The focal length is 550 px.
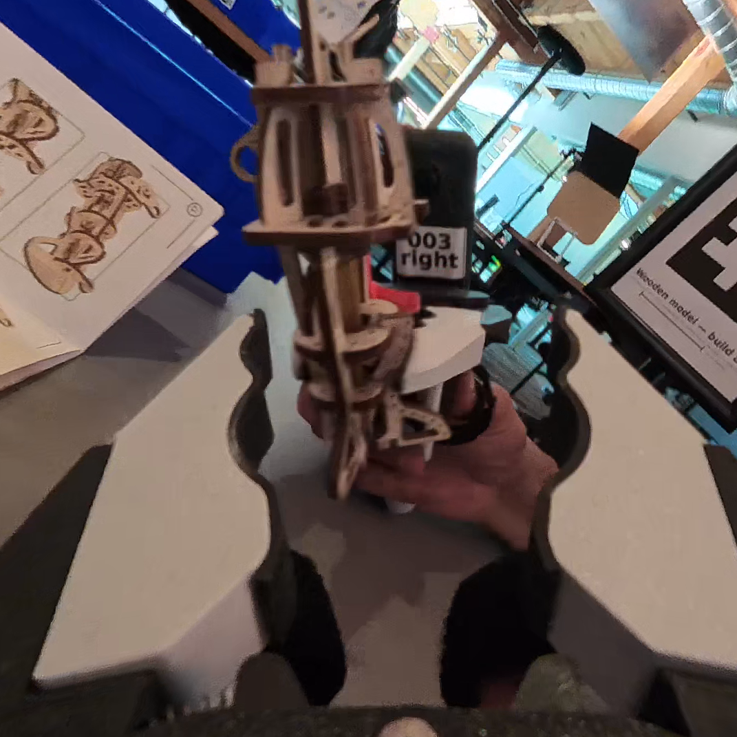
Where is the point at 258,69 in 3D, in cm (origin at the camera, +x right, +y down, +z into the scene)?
(-2.4, -6.8, 13.0)

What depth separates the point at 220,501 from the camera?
0.08 meters

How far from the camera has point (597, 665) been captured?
0.215 ft

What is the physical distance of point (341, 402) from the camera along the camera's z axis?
0.515 feet

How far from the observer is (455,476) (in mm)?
302

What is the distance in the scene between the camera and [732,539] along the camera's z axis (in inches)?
2.77

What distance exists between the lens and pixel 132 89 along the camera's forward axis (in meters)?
0.31

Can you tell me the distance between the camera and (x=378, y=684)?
20.7cm

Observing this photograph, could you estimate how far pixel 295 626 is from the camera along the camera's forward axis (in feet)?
0.66

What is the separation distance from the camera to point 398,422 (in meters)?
0.18

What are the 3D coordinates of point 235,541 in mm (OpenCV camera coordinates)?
(-17, 23, 76)
